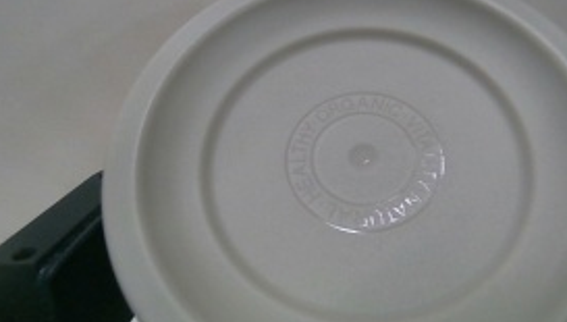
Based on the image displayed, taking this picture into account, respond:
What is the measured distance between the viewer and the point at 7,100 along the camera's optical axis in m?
0.12

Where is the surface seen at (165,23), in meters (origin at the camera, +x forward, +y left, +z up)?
(0.123, 0.031, 0.037)

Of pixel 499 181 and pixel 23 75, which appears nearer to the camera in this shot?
pixel 499 181

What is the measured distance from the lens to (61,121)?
12.7 centimetres

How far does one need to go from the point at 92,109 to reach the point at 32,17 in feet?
0.10

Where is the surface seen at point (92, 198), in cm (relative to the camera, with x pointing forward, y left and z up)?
(7.7, 3.1, -0.6)

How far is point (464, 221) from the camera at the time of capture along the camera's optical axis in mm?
60

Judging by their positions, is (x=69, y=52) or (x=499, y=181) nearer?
(x=499, y=181)

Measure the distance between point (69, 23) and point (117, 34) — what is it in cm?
1.1

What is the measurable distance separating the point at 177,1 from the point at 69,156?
54 millimetres

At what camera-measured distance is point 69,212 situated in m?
0.07

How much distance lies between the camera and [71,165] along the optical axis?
137 millimetres

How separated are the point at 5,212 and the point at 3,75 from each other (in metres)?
0.04

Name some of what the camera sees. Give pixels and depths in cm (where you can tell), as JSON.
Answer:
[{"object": "round off-white lid", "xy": [368, 158]}, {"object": "white rectangular bin", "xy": [17, 88], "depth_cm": 11.5}]

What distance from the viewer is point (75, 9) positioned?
0.361 feet

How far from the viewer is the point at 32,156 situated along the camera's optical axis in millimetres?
129

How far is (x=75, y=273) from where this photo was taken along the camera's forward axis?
69 mm
